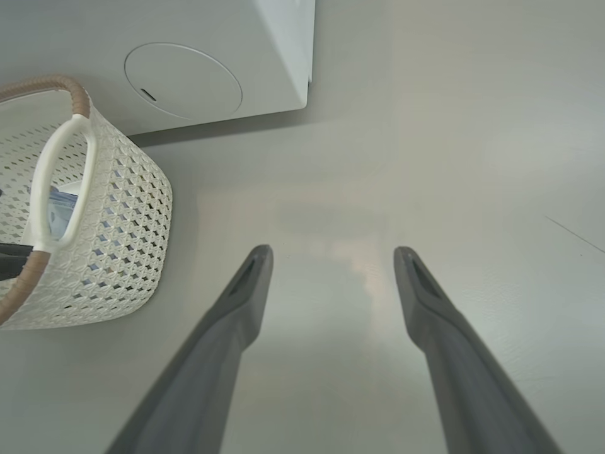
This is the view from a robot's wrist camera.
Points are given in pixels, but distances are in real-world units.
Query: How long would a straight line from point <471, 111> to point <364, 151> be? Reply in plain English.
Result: Estimated: 11.6 cm.
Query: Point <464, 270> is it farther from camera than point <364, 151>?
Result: No.
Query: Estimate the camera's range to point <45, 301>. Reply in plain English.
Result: Roughly 22.2 cm.
